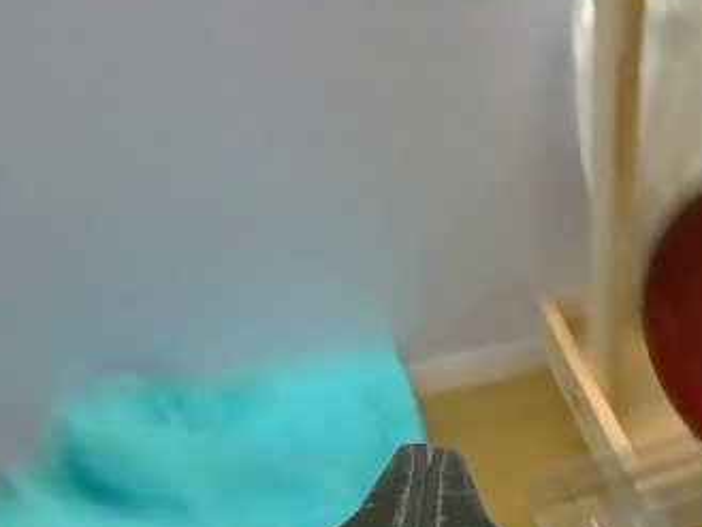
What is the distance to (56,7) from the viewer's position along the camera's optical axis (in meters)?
0.62

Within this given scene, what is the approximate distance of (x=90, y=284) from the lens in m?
0.72

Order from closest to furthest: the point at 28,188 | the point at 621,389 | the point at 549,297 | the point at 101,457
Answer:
1. the point at 101,457
2. the point at 28,188
3. the point at 621,389
4. the point at 549,297

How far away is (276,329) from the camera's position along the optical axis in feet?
2.51

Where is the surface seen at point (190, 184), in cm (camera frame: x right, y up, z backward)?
(-12.3, 6.0, -69.2)

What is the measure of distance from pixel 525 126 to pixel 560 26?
0.273ft

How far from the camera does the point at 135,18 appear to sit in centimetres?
62.7

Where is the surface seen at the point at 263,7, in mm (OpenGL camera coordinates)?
(-60, 180, -632)

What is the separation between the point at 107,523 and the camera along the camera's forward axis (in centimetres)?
57.3

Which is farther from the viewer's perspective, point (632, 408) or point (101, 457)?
point (632, 408)

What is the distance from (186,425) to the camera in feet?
2.07

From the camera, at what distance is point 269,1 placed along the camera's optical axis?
630 millimetres

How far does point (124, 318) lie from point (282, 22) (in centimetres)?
28.4

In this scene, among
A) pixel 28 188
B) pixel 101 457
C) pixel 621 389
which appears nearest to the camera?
pixel 101 457

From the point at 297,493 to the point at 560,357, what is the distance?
263 millimetres

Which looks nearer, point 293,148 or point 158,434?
point 158,434

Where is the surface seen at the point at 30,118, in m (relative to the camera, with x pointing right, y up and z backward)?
(-0.228, 0.102, -0.654)

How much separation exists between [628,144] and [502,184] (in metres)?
0.18

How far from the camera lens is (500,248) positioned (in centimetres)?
75.2

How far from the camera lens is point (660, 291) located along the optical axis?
1.176 ft

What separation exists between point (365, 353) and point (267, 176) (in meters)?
0.19

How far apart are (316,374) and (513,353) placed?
7.49 inches

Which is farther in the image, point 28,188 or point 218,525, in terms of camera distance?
point 28,188
